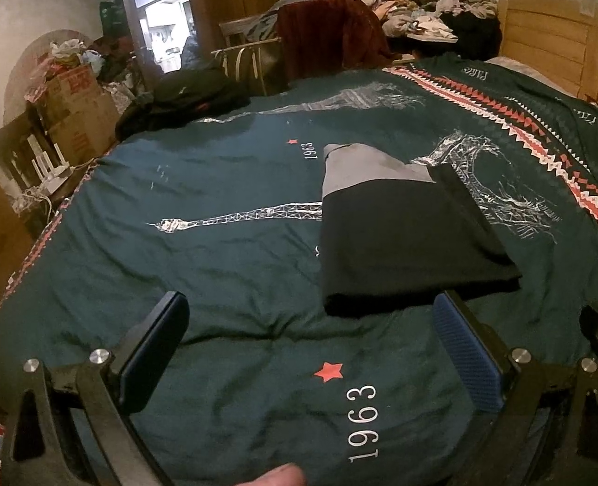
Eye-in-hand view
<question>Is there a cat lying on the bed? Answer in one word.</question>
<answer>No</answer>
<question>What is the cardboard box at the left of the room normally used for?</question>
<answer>It is normally used for storing or carrying things.</answer>
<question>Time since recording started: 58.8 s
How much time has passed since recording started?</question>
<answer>58.8 seconds</answer>
<question>If I'm looking through this camera, how far away is the dark green duvet located at (x=229, y=340) (centimetres)? Just the number.</question>
<answer>32.2</answer>
<question>From the camera, how far is the black folded garment located at (x=406, y=247) (centimetres)? Just the number.</question>
<answer>34.9</answer>
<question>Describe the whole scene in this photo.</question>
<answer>A gripper with two blue-padded jaws is held over a bed with a dark printed cover, on which a folded black and grey piece of clothing is lying. Behind the bed the room is cluttered, with a cardboard box, a bag and piles of clothes.</answer>
<question>distance the point located at (x=160, y=15) and the red star located at (x=329, y=371)
Answer in centimetres. Just the number.</question>
<answer>323.1</answer>
